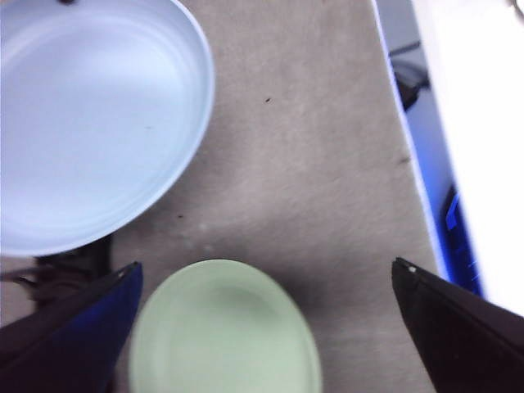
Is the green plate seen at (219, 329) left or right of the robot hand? I'd say left.
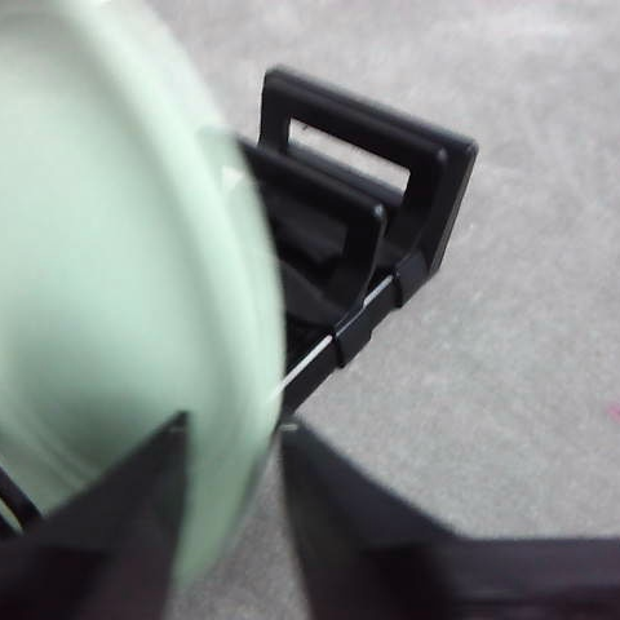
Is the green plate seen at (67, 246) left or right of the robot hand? I'd say left.
